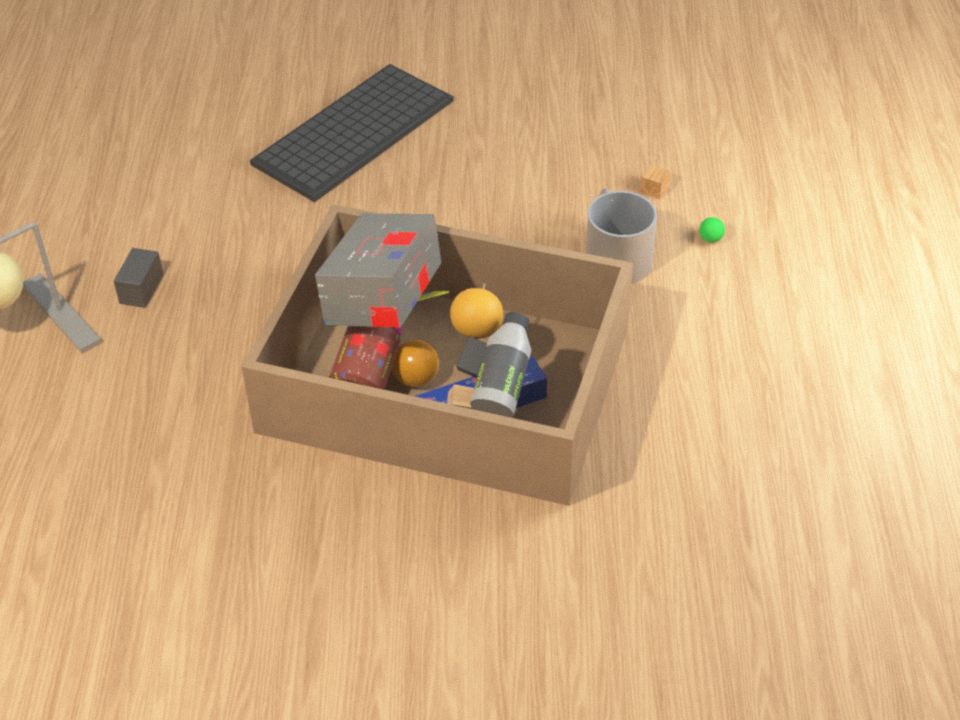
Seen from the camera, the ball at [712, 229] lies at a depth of 2.1 m.
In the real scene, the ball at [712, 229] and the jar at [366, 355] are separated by 0.5 m, point to point.
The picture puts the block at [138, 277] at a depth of 2.0 m.
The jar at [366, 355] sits 1.9 m from the camera.
